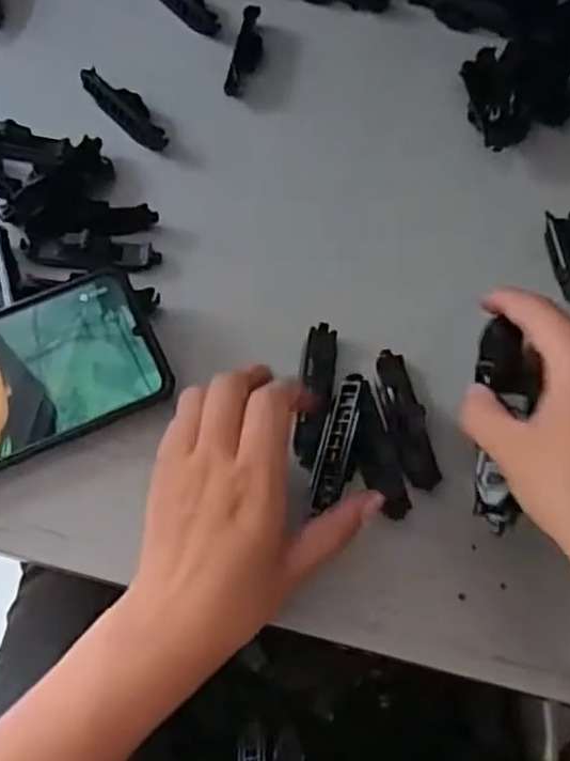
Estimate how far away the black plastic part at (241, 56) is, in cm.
49.2
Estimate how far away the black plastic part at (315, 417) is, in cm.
39.4
